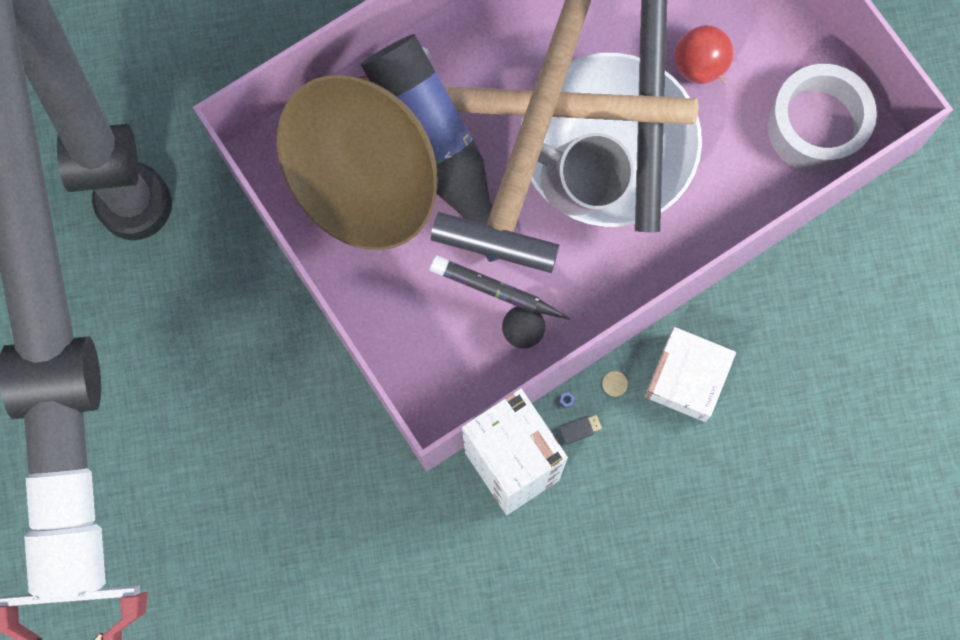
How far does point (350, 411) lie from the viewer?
1.605 m

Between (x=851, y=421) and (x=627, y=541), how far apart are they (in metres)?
0.251

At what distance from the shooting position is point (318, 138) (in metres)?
1.593

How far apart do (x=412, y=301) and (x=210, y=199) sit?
0.763ft

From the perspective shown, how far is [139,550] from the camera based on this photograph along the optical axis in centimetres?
157.9

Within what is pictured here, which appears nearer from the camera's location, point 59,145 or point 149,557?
point 59,145

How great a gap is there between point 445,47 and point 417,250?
0.715ft

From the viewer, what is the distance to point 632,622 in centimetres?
156.1

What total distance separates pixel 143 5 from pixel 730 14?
0.611m

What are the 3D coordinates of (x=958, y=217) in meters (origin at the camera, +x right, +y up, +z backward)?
(0.483, 0.104, -1.641)

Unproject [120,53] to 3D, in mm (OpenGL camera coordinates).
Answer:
(-373, 276, -1684)

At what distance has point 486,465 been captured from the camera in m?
1.418

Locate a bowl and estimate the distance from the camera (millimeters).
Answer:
[357,162], 1598 millimeters

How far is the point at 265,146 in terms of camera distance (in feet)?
5.442

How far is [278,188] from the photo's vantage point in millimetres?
1650

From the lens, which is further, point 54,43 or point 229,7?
point 229,7

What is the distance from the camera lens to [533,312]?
1.576 metres

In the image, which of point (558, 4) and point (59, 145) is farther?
point (558, 4)
